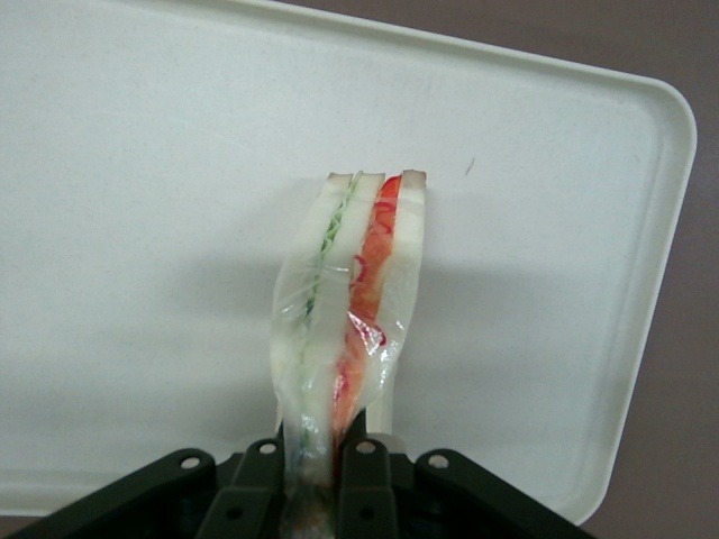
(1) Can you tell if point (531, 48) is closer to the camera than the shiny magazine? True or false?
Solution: not in the image
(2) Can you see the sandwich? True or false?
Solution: true
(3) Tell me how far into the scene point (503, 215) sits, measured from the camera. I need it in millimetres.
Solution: around 229 mm
